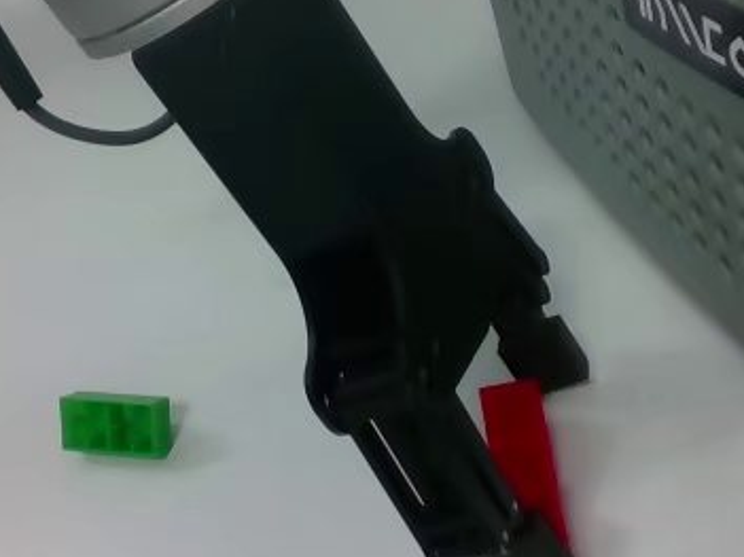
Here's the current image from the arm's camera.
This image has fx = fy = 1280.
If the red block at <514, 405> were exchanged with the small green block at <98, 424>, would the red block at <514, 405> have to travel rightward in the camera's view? no
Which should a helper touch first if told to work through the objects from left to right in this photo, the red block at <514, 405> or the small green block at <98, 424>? the small green block
